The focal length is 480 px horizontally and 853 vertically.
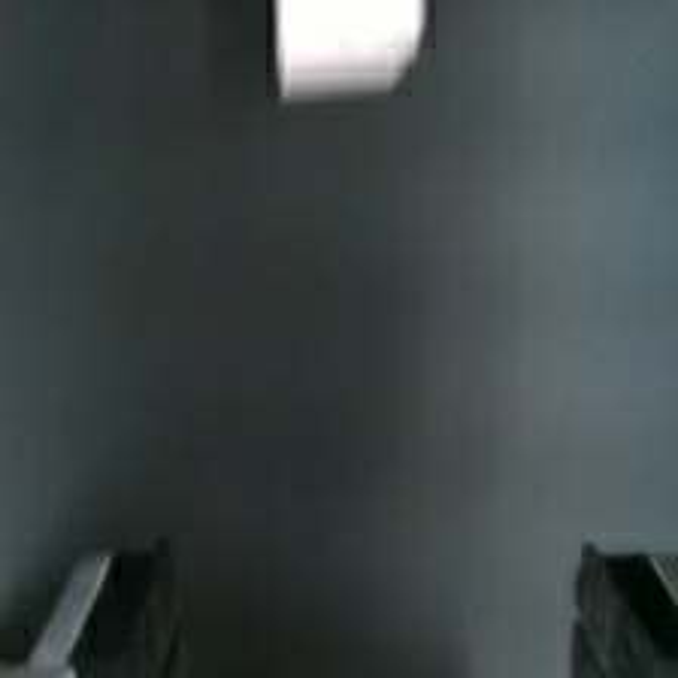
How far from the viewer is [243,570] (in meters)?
0.140

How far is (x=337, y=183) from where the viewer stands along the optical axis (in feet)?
0.441

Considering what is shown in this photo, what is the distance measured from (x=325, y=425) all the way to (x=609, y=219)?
9.1 centimetres

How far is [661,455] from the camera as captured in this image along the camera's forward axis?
0.492ft

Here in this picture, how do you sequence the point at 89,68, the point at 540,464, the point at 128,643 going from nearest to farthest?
the point at 128,643 < the point at 89,68 < the point at 540,464

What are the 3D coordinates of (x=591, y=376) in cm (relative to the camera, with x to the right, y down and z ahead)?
(7.5, 0.7, 14.6)

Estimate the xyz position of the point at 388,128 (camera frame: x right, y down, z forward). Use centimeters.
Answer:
(1.3, -3.3, 13.5)

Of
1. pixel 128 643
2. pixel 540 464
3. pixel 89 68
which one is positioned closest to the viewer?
pixel 128 643

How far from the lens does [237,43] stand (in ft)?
0.423

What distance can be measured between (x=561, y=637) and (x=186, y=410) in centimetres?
12.1

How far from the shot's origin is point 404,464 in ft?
0.468

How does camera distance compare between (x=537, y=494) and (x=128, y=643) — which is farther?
(x=537, y=494)

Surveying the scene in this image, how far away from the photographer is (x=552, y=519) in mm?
148

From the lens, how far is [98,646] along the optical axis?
0.067m

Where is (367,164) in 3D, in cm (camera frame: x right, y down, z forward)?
(0.7, -2.7, 13.5)

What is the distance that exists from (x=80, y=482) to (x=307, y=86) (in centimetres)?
8.9

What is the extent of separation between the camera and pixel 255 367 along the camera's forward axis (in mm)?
136

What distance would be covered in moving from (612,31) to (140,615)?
0.147m

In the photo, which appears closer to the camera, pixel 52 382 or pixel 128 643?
pixel 128 643

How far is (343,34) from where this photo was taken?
0.342 feet

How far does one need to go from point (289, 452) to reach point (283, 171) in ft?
0.149
